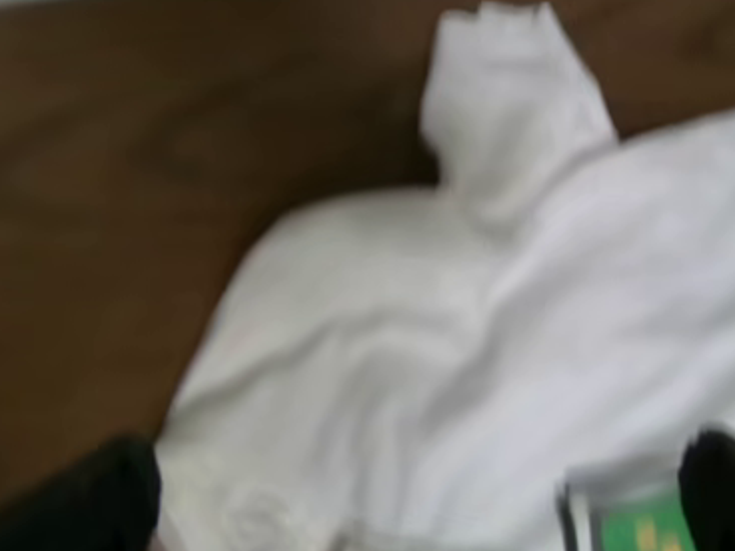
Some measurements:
For the fingers to line up with the shirt @ [718, 254], the hand should shift 16 centimeters to the right.
Moving straight along its axis, the tool tip reaches the level of the shirt @ [718, 254] after 23 centimeters.
